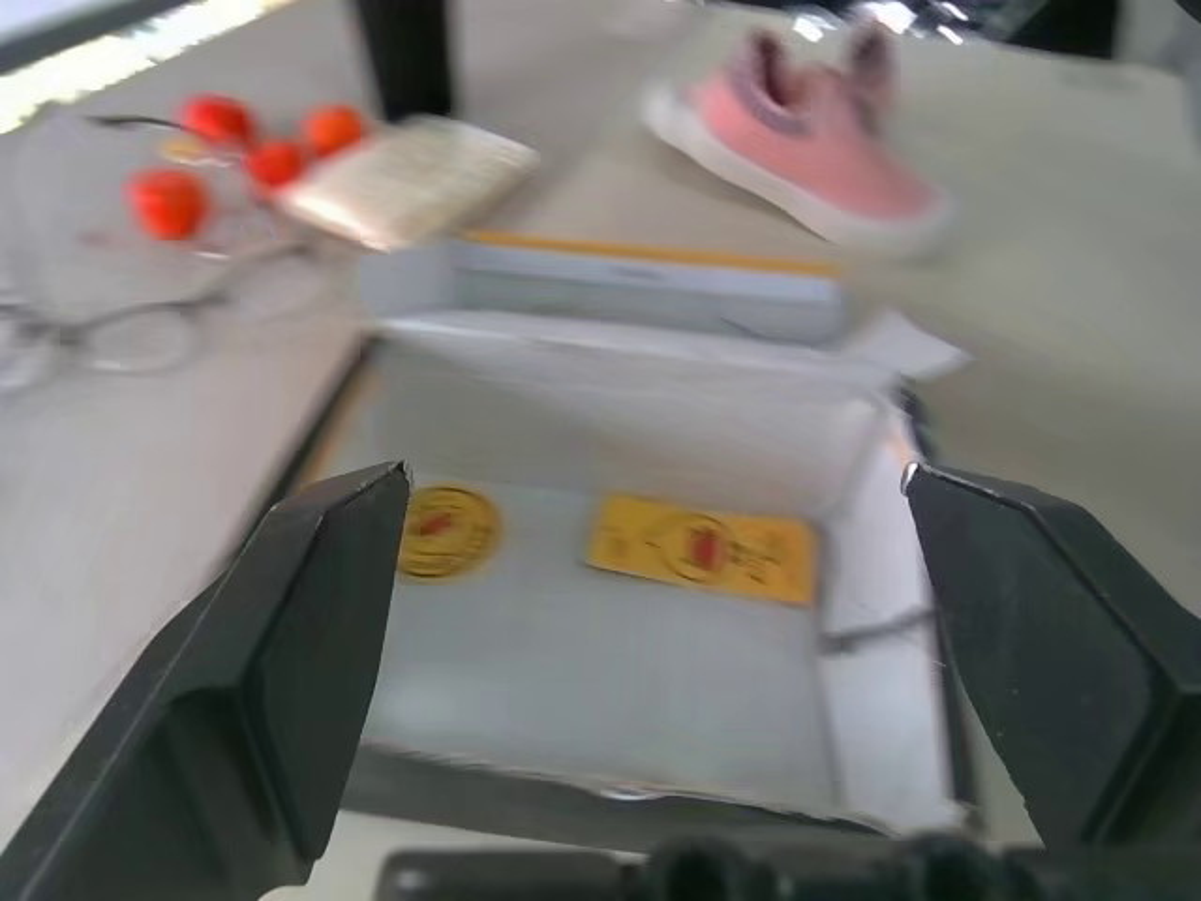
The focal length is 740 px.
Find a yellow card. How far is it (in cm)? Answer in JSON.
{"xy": [665, 543], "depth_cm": 25.1}
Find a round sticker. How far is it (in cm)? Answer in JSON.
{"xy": [453, 524], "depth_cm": 25.1}
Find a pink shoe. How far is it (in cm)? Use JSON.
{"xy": [790, 139], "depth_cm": 38.7}
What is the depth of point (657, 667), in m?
0.223
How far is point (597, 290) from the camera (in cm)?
32.6
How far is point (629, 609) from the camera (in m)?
0.236
